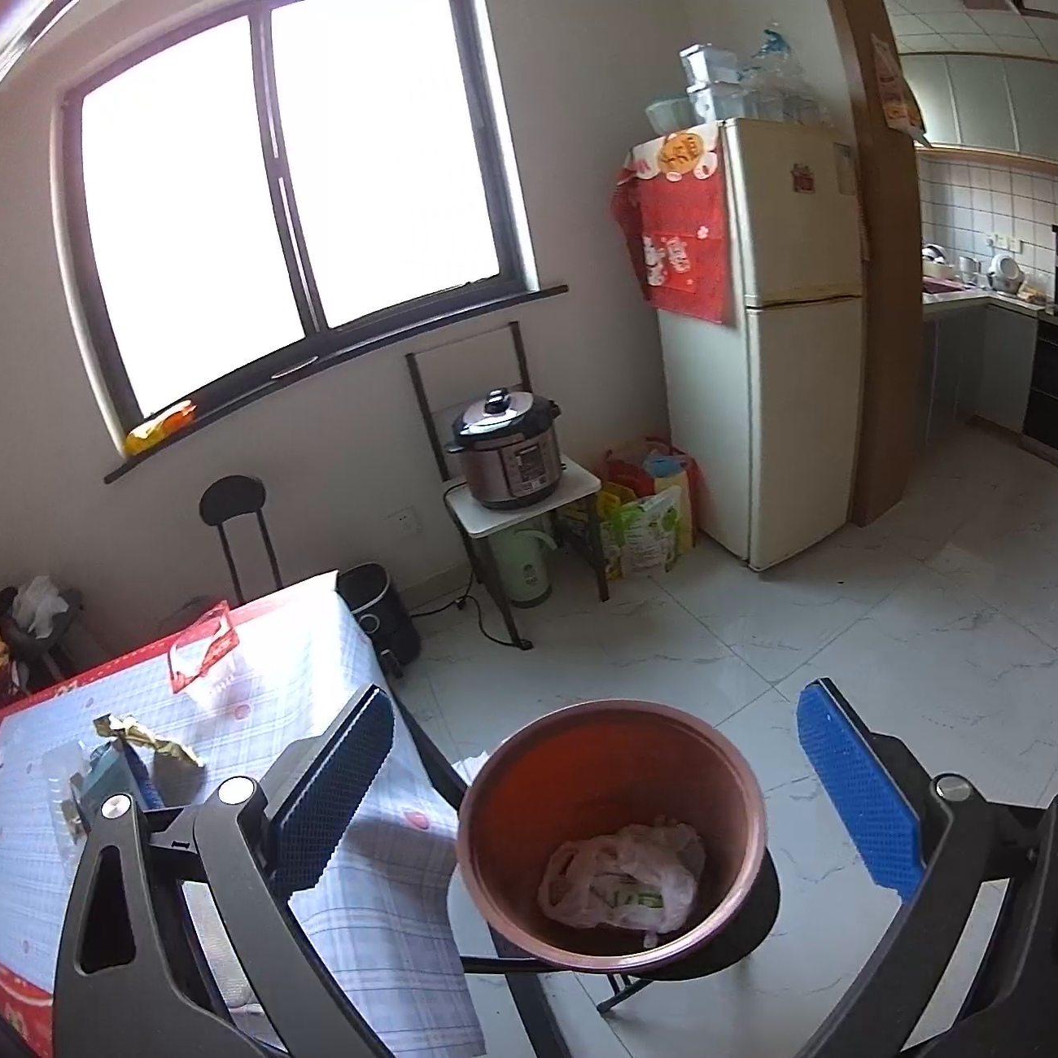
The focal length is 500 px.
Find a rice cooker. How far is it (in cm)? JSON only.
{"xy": [506, 452], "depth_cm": 122.9}
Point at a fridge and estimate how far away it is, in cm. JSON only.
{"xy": [765, 350], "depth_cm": 117.8}
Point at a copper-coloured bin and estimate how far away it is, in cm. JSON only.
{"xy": [610, 829], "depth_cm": 52.0}
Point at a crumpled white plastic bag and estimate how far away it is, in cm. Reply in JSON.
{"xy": [618, 879], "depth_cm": 43.9}
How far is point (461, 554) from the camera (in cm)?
175.6
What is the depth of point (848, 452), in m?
1.539
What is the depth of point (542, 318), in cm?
149.5
